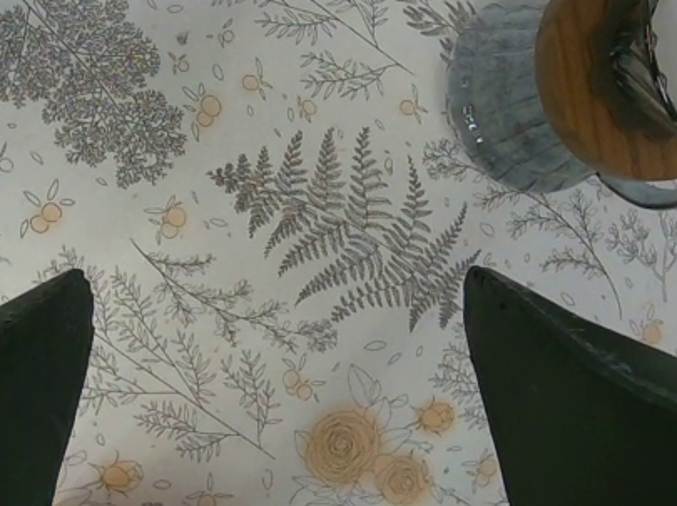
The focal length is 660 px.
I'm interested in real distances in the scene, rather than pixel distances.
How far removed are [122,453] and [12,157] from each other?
0.519 feet

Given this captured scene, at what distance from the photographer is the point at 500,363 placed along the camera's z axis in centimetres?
13.0

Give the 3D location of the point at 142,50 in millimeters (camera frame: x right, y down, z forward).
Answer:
(-99, -102, 318)

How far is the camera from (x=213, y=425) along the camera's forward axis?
0.344m

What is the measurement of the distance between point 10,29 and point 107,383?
182 millimetres

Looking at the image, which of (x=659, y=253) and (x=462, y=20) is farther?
(x=659, y=253)

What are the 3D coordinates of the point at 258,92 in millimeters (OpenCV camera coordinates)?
(-42, -84, 337)

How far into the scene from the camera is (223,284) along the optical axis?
33.9 cm

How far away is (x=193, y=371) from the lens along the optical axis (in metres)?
0.338

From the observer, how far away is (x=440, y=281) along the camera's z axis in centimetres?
37.6

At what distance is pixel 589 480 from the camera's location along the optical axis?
9.5 cm

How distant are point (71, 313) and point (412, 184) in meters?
0.260

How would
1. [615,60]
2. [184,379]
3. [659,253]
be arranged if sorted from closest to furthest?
1. [615,60]
2. [184,379]
3. [659,253]

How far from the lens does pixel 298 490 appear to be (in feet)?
1.182

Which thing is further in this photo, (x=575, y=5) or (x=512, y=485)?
(x=575, y=5)

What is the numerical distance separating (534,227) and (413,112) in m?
0.099

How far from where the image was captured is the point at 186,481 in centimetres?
34.2

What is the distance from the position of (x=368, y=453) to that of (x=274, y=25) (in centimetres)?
23.7

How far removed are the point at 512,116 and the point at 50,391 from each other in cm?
25.9

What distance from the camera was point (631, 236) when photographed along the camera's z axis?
0.411 meters

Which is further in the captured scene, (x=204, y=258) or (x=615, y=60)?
(x=204, y=258)

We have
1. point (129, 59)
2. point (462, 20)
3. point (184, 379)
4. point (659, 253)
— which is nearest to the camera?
point (129, 59)

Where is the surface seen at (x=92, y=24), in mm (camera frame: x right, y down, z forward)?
(-122, -114, 309)
